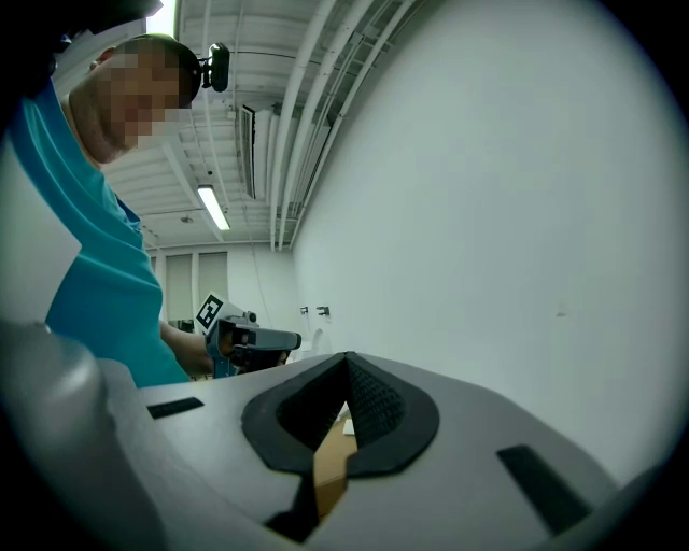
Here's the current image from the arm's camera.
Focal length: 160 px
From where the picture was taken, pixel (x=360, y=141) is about 36.8 inches away.
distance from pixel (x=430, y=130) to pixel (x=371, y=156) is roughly 16.6 inches
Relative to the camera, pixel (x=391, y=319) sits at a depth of 32.8 inches.
